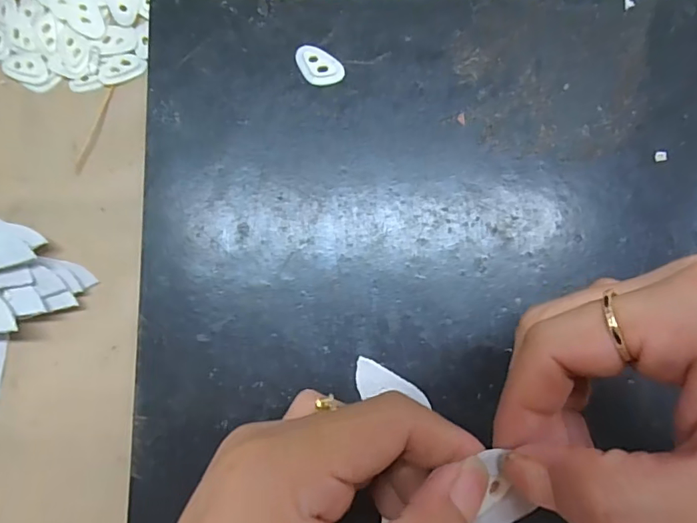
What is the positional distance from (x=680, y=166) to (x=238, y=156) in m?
0.219

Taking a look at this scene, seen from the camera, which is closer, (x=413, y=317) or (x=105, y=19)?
(x=413, y=317)

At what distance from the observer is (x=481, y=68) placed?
0.243 meters

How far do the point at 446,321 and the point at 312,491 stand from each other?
12.8 cm

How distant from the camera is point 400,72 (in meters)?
0.243

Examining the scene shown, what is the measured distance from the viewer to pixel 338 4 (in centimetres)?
24.9

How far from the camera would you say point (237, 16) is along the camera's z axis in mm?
246

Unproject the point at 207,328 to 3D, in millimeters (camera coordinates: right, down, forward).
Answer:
(-67, 32, 228)

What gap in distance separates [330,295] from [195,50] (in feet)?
0.467

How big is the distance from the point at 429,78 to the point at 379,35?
3.4 centimetres

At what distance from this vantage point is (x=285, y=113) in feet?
0.793

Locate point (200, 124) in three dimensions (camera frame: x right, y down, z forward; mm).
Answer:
(-74, -68, 240)

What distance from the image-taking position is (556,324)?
0.431 ft

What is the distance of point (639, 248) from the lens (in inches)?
9.13

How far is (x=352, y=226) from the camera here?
0.234 meters

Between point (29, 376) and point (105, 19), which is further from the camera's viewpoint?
point (105, 19)

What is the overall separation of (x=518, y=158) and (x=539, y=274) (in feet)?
0.191

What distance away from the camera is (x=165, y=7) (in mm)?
247

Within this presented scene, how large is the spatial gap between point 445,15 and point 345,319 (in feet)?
0.536

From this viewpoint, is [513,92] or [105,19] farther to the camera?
[105,19]

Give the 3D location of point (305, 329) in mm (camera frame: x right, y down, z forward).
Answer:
(-20, 32, 228)
